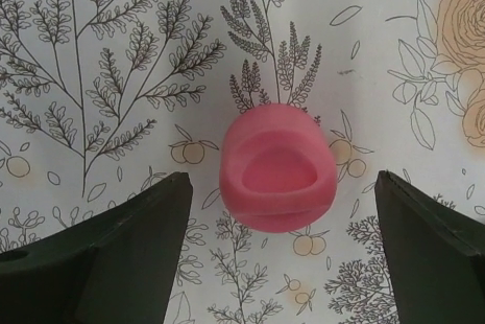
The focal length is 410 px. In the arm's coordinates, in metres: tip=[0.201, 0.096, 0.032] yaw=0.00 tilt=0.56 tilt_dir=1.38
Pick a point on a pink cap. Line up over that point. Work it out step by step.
Pink cap: pixel (277, 178)
Spot straight below the gripper: (282, 180)
Error right in the picture ≈ -0.002 m
Error up in the picture ≈ 0.006 m
Picture right, in the arm's axes = (cos(yaw), sin(yaw)) = (cos(0.00), sin(0.00)) = (1.000, 0.000)
Picture up, in the arm's axes = (-sin(yaw), cos(yaw)) = (0.000, 1.000)
Move = error right × picture right + error up × picture up = -0.002 × (1.000, 0.000) + 0.006 × (0.000, 1.000) = (-0.002, 0.006) m
Goal = tip + move = (0.201, 0.096) + (-0.002, 0.006) = (0.199, 0.102) m
Length of the move = √((-0.002)² + 0.006²) = 0.006 m
Lined up already (within 0.02 m)? 0.006 < 0.02, so yes
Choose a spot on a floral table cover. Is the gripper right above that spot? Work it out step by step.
Floral table cover: pixel (430, 10)
Spot straight below the gripper: (282, 180)
Error right in the picture ≈ 0.059 m
Error up in the picture ≈ 0.058 m
Picture right, in the arm's axes = (cos(yaw), sin(yaw)) = (cos(0.00), sin(0.00)) = (1.000, 0.000)
Picture up, in the arm's axes = (-sin(yaw), cos(yaw)) = (0.000, 1.000)
Move = error right × picture right + error up × picture up = 0.059 × (1.000, 0.000) + 0.058 × (0.000, 1.000) = (0.059, 0.058) m
Goal = tip + move = (0.201, 0.096) + (0.059, 0.058) = (0.260, 0.154) m
Length of the move = √(0.059² + 0.058²) = 0.083 m
Lined up (within 0.02 m)? 0.083 ≥ 0.02, so no
